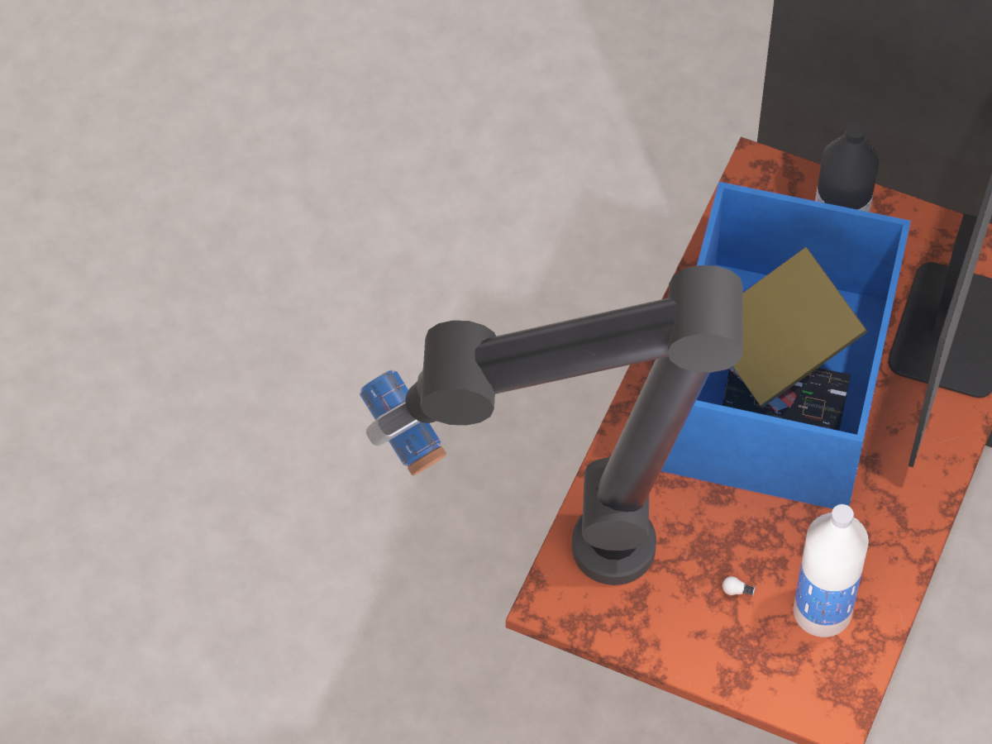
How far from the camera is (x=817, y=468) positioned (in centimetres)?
407.3

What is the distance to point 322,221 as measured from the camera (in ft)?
18.204

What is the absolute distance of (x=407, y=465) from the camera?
3.819 metres

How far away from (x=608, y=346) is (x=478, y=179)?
2.095 meters

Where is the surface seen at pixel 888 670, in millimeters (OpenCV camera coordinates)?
(580, 442, 4028)

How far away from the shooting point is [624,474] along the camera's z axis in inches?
152.28

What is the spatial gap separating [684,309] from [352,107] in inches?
90.12

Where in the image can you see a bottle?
(830, 572)

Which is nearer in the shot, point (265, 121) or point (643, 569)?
point (643, 569)

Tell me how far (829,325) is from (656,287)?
138.0 centimetres

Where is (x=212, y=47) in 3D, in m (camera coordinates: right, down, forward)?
(-0.602, -0.688, 5.778)

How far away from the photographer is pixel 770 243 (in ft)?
14.113

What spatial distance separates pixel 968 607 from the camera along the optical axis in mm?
5089

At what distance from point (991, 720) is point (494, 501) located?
1016 millimetres

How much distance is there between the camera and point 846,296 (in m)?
4.358

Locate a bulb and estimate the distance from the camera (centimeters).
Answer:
(736, 587), 407.5 centimeters

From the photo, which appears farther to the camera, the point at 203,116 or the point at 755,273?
the point at 203,116

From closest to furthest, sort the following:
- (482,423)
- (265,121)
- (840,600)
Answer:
(840,600)
(482,423)
(265,121)

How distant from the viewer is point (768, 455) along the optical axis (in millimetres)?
4079
